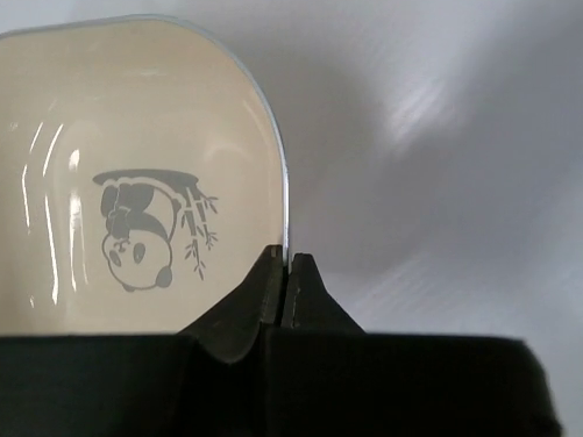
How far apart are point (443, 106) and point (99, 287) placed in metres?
0.160

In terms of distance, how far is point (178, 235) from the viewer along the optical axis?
17.2cm

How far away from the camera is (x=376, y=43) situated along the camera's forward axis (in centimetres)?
18.9

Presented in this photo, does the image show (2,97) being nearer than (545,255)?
Yes

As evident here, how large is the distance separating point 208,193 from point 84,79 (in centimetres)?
6.1

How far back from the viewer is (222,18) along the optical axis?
8.26 inches

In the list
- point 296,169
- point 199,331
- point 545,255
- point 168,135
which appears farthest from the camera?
point 296,169

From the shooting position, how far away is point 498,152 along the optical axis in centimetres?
18.3

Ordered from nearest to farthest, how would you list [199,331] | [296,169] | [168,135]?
[199,331], [168,135], [296,169]

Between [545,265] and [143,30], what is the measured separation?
6.98 inches

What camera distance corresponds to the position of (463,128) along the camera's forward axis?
0.186 meters

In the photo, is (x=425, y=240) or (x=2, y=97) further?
(x=425, y=240)

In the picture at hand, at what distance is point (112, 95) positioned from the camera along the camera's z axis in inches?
6.62

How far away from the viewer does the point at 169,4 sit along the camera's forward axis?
217 mm

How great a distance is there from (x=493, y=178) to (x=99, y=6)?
207 mm

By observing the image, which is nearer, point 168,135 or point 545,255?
point 168,135

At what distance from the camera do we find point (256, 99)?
0.494ft

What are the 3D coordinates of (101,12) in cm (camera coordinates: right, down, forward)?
(-9.6, -10.4, 23.1)

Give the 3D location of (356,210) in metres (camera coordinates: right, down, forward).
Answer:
(0.030, -0.004, 0.210)

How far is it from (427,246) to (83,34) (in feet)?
0.514

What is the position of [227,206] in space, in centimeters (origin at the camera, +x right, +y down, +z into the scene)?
(-2.3, -0.4, 16.3)

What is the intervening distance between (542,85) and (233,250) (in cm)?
13.5

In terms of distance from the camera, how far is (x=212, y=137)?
0.527 feet
